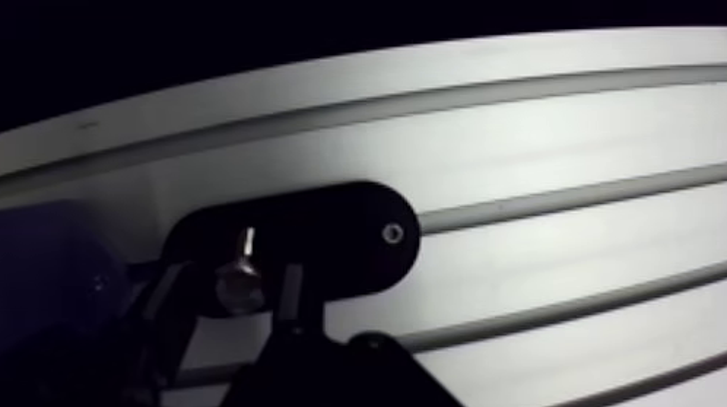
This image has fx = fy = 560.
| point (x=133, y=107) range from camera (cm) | 22 |
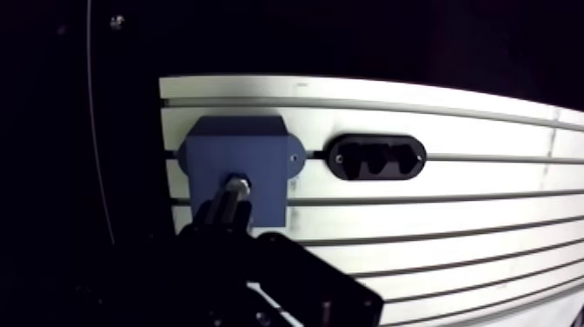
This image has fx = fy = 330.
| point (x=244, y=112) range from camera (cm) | 30 |
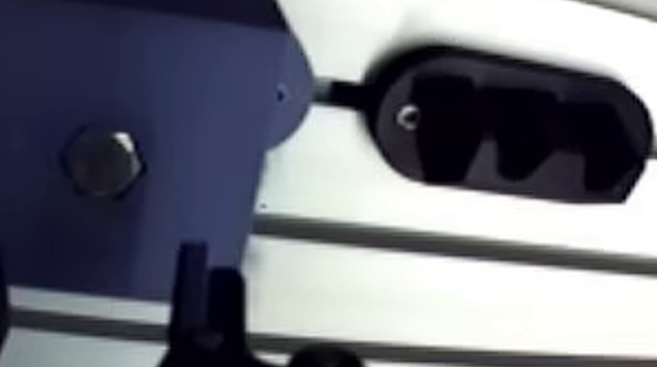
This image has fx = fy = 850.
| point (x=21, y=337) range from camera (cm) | 29 |
